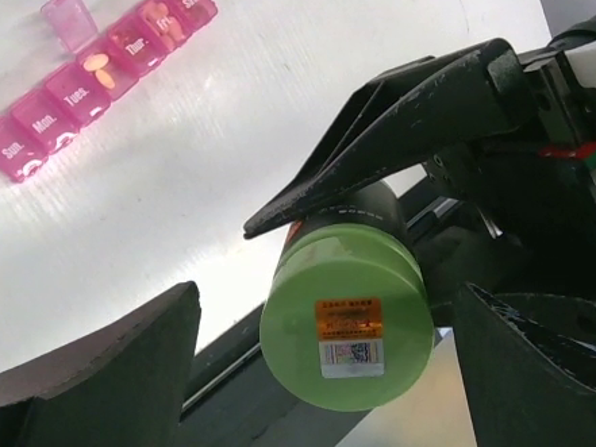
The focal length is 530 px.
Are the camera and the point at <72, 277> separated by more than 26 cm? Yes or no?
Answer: Yes.
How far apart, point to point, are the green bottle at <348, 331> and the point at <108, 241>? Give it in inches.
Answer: Approximately 11.9 in.
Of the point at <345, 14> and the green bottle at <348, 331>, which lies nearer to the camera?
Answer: The green bottle at <348, 331>.
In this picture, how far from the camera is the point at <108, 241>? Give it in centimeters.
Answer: Approximately 40.8 cm.
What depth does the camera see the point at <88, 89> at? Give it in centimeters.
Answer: Approximately 37.7 cm.
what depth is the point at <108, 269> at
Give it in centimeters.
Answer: Approximately 40.9 cm.
